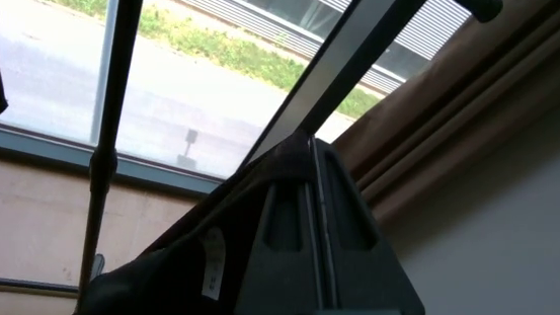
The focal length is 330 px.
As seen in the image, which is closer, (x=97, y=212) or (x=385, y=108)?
(x=97, y=212)

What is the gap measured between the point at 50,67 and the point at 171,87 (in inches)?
16.33

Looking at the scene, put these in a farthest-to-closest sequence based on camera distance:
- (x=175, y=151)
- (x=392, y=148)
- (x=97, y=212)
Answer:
1. (x=175, y=151)
2. (x=392, y=148)
3. (x=97, y=212)

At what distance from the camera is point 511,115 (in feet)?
2.68

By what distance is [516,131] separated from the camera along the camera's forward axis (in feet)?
2.77

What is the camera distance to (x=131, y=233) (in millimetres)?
1190

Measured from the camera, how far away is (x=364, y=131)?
3.444 ft

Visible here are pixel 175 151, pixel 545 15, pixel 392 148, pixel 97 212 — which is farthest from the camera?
pixel 175 151

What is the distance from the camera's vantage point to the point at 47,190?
3.528 feet

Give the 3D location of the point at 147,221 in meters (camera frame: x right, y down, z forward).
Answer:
(-0.511, 0.247, 1.254)

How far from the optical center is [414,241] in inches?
41.86

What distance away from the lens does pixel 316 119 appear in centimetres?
102.8

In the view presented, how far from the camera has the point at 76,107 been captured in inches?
49.57

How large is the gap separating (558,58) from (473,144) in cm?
26.5

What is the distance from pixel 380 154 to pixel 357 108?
0.623 ft

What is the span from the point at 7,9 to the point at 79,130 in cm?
44.2

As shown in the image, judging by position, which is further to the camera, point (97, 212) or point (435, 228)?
point (435, 228)

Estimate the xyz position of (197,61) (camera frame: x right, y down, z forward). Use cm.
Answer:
(-28.0, -32.5, 111.8)

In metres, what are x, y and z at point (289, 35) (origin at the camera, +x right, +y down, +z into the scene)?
(0.027, -0.376, 1.027)

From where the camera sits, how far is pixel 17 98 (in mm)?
1199

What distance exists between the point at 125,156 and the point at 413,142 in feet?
3.65

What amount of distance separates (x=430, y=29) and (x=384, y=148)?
367 mm

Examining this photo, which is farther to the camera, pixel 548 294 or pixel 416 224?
pixel 416 224
